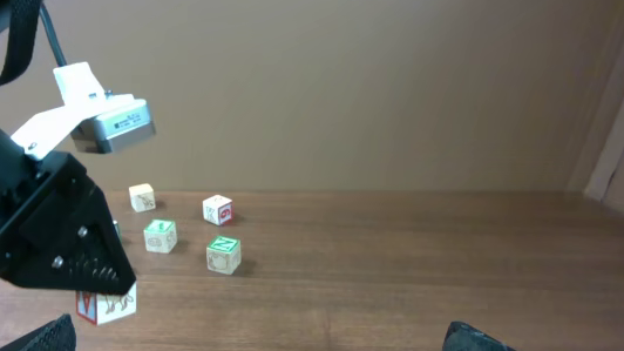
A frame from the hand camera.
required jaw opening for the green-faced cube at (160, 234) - 3.8 cm
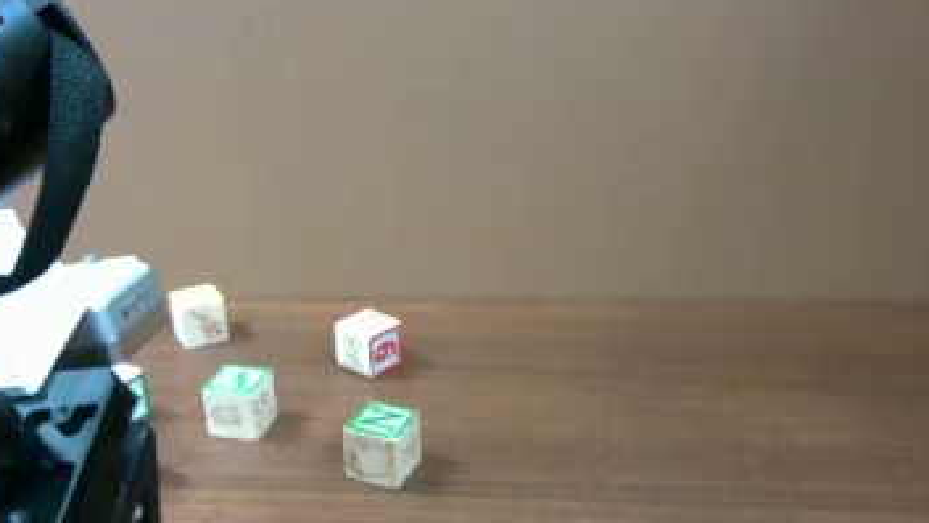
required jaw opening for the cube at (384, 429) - 3.8 cm
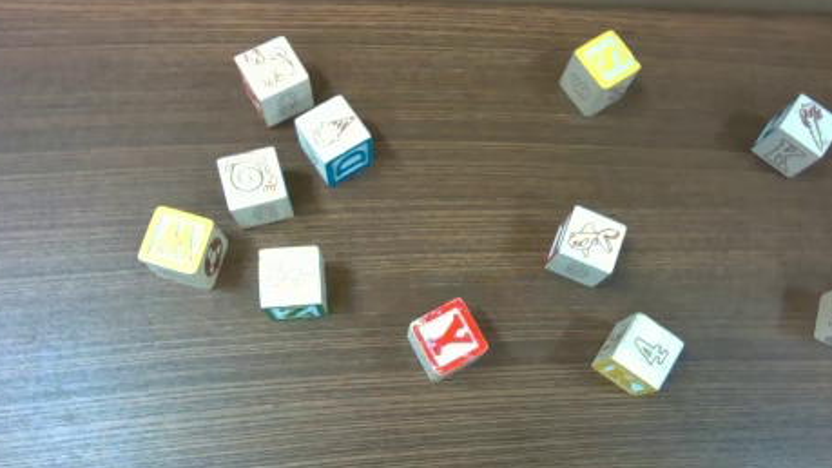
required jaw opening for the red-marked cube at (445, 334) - 3.4 cm
